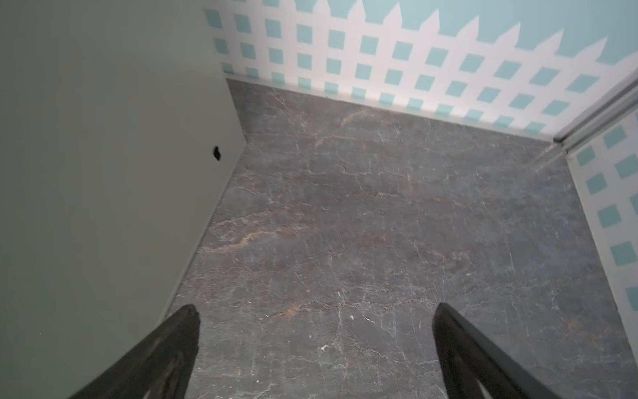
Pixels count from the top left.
> distance from camera to the spot at pixel column 376, row 104?
[A] 124.0 cm [B] 78.8 cm [C] 50.1 cm
[C] 50.1 cm
> Tell me how far into the scene the spot at pixel column 175, row 51 sits, measured from the camera.
[A] 12.5 cm [B] 21.6 cm [C] 64.6 cm [D] 37.4 cm
[B] 21.6 cm
> How far is the spot at pixel column 280, row 52 to the spot at pixel column 60, row 15?
[A] 9.5 cm [B] 19.2 cm [C] 38.8 cm
[C] 38.8 cm
> Does the spot at pixel column 432, row 343 lie farther from the camera than the spot at pixel column 280, row 52?
[A] No [B] Yes
[A] No
> what is distance between the spot at pixel column 376, row 104 and the spot at pixel column 432, row 343
[A] 79.3 cm [B] 20.7 cm [C] 10.5 cm [D] 40.5 cm
[D] 40.5 cm
> Could you tell me how far apart the spot at pixel column 233, row 127 and the spot at pixel column 518, row 256 really are?
[A] 45.9 cm [B] 87.7 cm
[A] 45.9 cm
> is the spot at pixel column 518, row 256 closer than 18 cm to the camera
[A] Yes [B] No
[B] No
> From the camera, how far is the spot at pixel column 60, row 15?
[A] 12.9 cm [B] 38.9 cm [C] 22.4 cm [D] 67.6 cm
[A] 12.9 cm
